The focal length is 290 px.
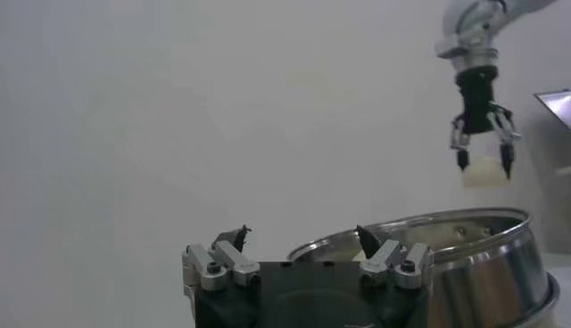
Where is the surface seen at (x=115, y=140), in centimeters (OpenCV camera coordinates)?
(-38.1, -5.5, 64.7)

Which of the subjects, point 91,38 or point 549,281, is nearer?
point 549,281

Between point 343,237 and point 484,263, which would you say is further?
point 343,237

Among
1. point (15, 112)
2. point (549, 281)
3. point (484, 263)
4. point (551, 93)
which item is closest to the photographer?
point (484, 263)

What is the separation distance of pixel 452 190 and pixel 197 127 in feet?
2.32

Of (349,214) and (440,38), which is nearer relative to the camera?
(349,214)

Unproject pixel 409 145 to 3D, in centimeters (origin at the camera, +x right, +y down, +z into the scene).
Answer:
(33.7, -5.4, 80.8)

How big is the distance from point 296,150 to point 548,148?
816 mm

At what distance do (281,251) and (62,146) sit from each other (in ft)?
1.76

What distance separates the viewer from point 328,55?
2.572 ft

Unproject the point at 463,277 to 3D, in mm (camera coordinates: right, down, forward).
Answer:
(145, 92, 239)

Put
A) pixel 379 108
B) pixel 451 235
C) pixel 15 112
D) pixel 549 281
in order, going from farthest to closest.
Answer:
pixel 379 108, pixel 15 112, pixel 451 235, pixel 549 281

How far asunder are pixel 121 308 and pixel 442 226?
65.0cm

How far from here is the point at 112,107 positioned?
25.73 inches

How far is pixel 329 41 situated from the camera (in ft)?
2.59

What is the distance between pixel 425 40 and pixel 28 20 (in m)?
0.99

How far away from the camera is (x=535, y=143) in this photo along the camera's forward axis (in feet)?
2.97

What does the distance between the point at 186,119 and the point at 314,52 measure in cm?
37.4

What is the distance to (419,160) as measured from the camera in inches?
31.85

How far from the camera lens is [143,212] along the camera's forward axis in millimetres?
645

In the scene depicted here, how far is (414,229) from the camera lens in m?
0.48

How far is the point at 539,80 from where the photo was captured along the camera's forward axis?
0.94 metres

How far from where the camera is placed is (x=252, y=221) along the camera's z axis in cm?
69.6
